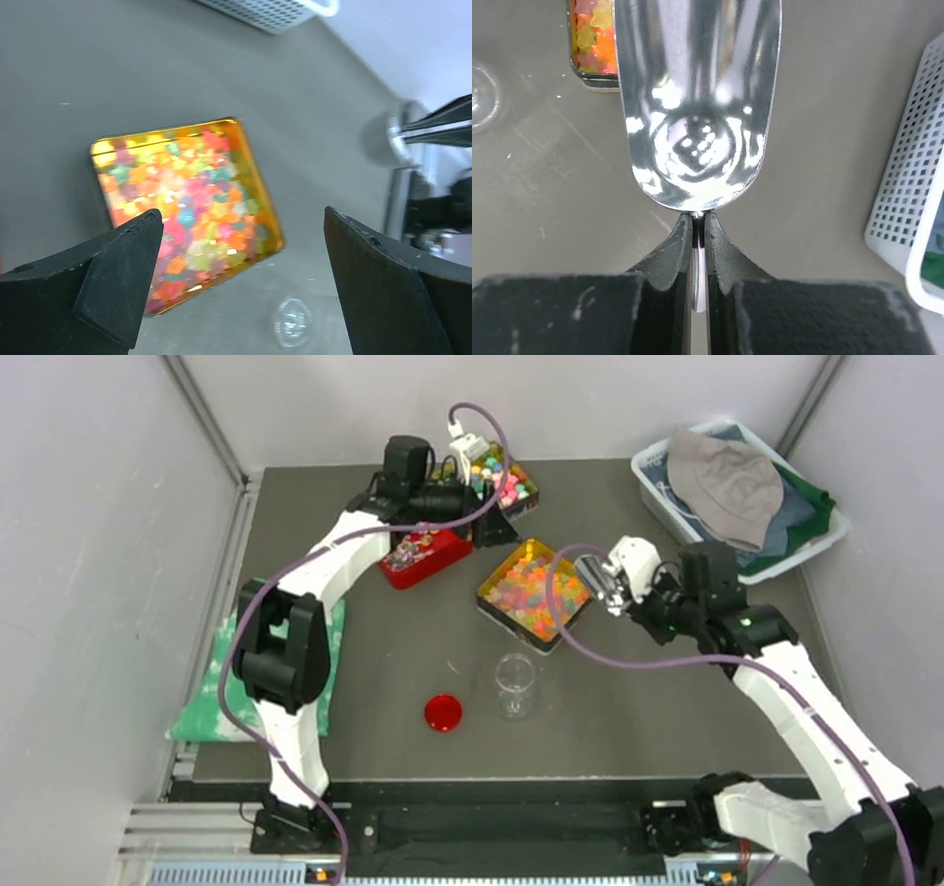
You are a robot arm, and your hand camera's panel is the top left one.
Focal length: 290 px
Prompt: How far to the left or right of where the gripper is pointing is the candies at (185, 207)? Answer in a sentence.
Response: My estimate is 2.5 inches to the left.

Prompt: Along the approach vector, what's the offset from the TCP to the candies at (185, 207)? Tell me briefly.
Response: 4.1 inches in the pointing direction.

